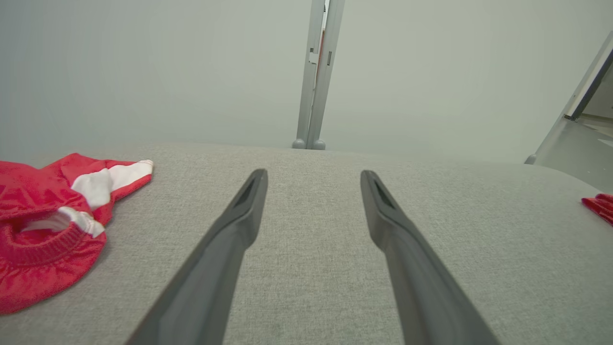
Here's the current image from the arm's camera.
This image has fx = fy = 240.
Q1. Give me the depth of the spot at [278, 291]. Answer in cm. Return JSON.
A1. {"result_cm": 17.7}

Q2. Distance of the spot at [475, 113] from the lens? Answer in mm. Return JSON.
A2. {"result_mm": 787}

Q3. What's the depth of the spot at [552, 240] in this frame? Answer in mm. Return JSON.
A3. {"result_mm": 269}

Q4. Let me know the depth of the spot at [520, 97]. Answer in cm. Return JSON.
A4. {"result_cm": 78.3}

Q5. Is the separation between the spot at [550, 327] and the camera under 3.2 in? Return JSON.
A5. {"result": false}

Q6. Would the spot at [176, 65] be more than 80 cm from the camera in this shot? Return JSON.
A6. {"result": false}

